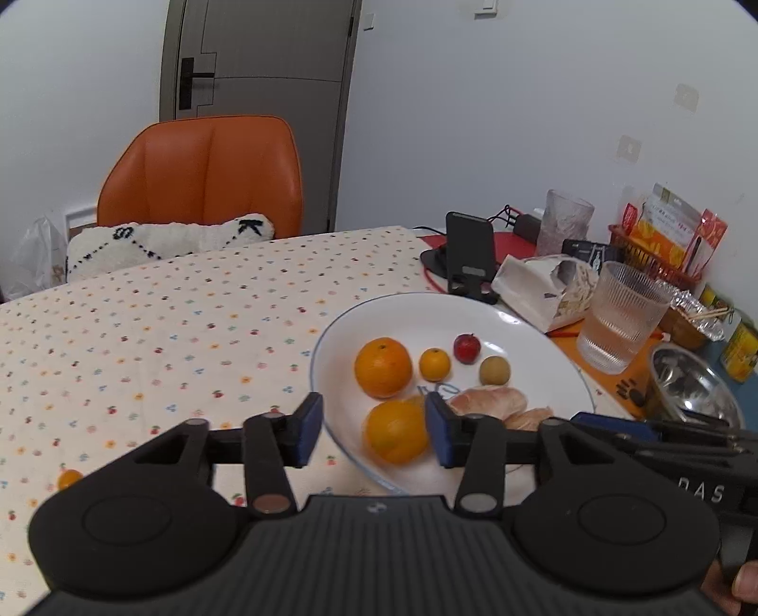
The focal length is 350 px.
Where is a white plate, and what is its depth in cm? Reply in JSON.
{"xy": [422, 321], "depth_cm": 30.1}
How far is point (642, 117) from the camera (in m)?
0.499
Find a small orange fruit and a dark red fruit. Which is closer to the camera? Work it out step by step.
Small orange fruit: pixel (383, 366), depth ≈ 23.3 cm
Dark red fruit: pixel (467, 347), depth ≈ 28.2 cm
Compare the depths: 23.3 < 28.2
Closer: small orange fruit
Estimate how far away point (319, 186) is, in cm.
169.4
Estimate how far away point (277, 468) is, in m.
0.071
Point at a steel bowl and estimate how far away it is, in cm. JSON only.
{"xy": [675, 368], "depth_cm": 27.8}
